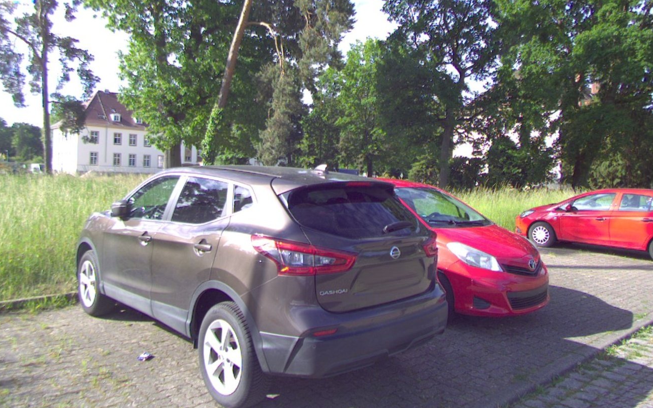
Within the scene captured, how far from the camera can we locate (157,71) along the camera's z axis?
2876 cm

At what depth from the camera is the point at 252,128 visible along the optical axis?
29.8 metres

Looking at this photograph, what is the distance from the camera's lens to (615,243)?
11.3 meters

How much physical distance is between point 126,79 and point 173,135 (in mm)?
5295

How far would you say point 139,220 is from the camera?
4444mm

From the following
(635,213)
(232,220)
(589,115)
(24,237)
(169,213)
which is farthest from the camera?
(589,115)

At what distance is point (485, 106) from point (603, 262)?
77.1 ft

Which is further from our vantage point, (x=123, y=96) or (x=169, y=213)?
(x=123, y=96)

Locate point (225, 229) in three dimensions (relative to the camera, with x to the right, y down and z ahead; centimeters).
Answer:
(-69, 16, 339)

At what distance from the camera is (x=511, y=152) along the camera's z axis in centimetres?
5970

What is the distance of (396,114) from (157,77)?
16.2 meters

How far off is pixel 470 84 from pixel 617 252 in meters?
32.2

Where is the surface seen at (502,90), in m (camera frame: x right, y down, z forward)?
(11.60, -7.20, 33.29)

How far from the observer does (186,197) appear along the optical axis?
4127 millimetres

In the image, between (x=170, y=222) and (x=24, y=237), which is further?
(x=24, y=237)

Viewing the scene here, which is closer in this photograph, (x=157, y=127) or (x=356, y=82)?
(x=157, y=127)

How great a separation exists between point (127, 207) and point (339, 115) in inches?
2456

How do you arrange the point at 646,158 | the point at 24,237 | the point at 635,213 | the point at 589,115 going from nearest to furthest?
the point at 24,237
the point at 635,213
the point at 589,115
the point at 646,158

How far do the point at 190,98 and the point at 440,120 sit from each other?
17.4 metres

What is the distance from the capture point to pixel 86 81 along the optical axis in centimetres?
4068

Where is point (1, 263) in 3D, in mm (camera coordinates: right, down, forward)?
(-3881, 685, 5816)

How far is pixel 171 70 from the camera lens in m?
28.1

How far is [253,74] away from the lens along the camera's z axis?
27673mm
